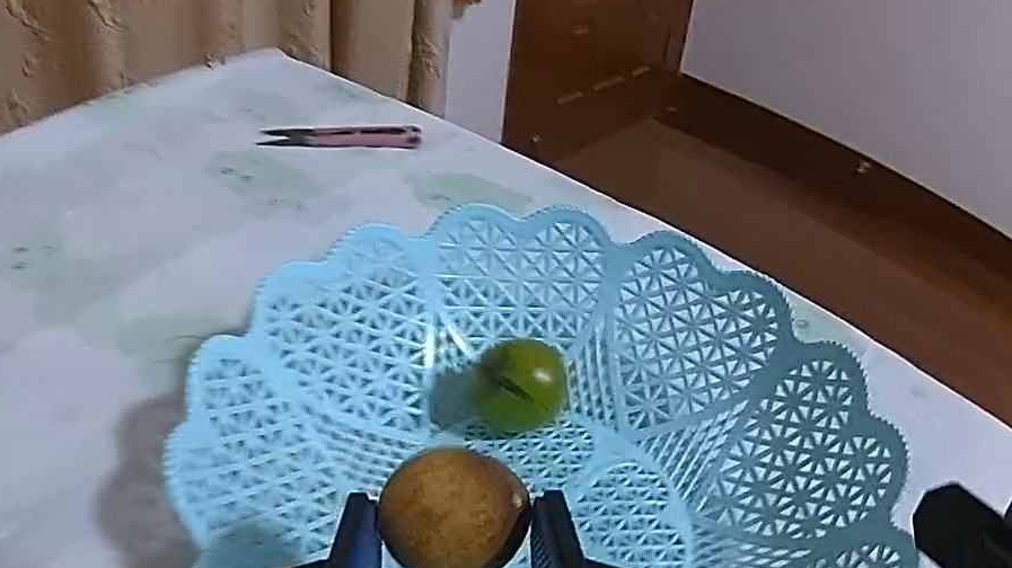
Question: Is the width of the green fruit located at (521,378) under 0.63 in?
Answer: No

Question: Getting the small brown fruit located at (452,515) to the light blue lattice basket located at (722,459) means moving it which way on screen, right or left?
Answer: Right

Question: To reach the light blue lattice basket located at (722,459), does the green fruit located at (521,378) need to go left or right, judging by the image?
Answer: Right

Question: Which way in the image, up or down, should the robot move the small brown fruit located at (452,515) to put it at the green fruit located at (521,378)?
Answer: Up

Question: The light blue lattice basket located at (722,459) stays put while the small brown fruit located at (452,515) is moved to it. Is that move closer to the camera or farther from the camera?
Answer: Farther

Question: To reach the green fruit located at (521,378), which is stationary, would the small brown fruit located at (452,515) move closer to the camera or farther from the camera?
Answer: Farther

